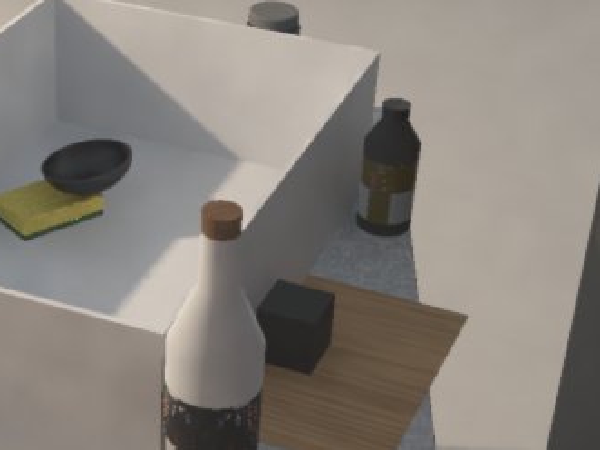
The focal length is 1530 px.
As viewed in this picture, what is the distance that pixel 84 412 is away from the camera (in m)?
1.259

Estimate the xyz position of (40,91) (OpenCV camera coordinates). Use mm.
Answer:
(-308, -159, 1803)

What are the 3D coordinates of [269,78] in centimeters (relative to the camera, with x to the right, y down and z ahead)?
(-3.5, -16.5, 174.2)

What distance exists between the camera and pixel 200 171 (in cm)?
177.6

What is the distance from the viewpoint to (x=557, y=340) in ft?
9.037

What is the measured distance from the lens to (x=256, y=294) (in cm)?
142.8

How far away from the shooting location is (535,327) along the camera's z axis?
2785 mm

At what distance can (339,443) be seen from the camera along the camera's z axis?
4.470ft

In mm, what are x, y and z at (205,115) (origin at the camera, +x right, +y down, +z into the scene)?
(-110, -129, 1792)

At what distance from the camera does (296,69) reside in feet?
5.662

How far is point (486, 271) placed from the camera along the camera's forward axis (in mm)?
2940

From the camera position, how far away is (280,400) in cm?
141.1
